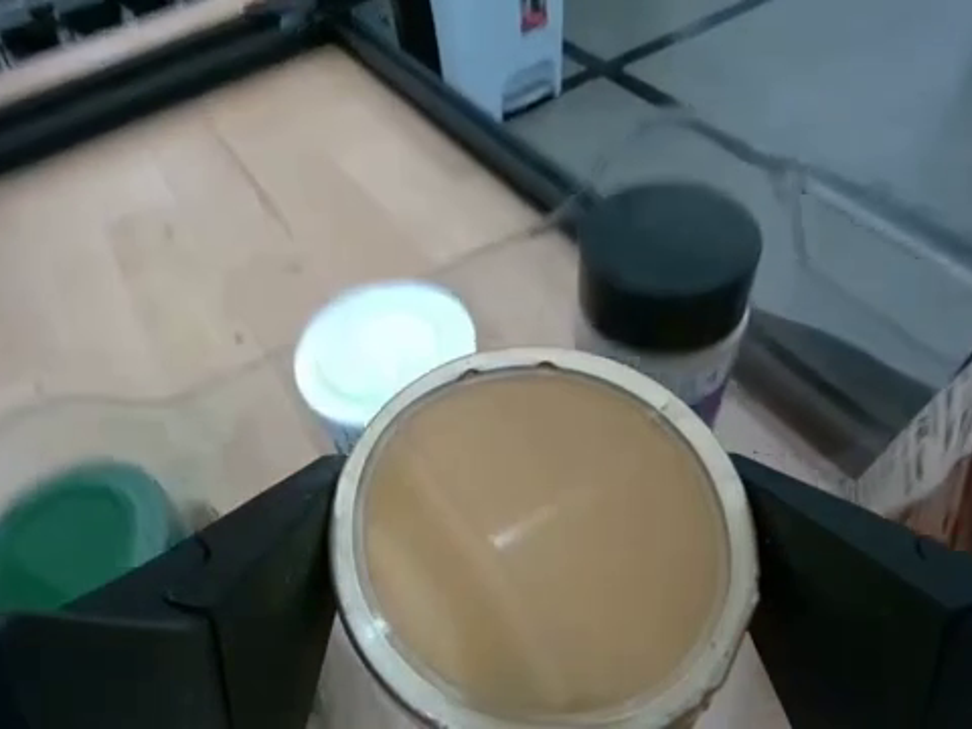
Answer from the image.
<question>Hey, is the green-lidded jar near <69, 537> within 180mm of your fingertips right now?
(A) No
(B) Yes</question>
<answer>B</answer>
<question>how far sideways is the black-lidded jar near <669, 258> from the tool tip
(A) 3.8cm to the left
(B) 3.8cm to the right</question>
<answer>B</answer>
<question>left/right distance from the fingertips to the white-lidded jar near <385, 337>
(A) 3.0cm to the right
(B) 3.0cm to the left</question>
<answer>B</answer>
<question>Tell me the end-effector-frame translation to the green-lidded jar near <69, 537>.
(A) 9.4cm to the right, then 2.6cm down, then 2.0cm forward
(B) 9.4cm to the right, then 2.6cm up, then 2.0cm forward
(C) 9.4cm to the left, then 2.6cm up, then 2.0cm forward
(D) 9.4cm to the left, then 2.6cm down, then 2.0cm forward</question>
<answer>D</answer>
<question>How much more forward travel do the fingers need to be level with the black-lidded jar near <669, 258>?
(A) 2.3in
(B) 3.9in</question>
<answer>A</answer>
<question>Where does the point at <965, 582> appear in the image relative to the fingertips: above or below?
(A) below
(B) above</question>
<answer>A</answer>
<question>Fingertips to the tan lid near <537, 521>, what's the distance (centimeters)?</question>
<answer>1.7cm</answer>
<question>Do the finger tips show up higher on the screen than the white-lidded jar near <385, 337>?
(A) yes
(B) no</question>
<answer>B</answer>
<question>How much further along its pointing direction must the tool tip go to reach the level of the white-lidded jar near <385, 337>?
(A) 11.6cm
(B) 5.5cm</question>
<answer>B</answer>
